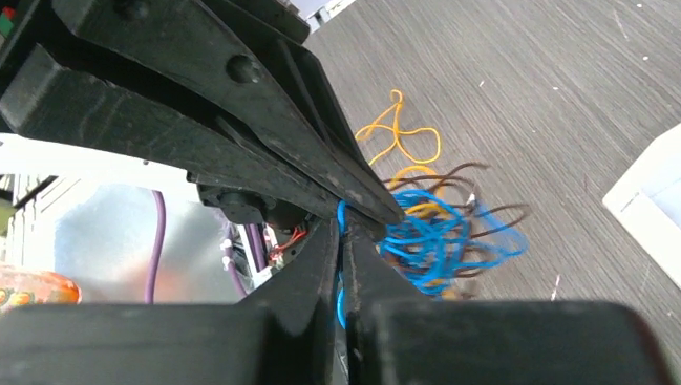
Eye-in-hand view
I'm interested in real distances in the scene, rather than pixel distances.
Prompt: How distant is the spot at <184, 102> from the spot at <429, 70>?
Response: 39.4cm

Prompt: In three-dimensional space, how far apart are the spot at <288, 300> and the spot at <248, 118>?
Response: 6.7cm

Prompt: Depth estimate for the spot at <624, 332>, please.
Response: 3.3cm

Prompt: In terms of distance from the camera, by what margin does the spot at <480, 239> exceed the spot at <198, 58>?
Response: 27.7cm

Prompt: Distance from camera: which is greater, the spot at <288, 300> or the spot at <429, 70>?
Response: the spot at <429, 70>

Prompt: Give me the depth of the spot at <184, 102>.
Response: 12.7cm

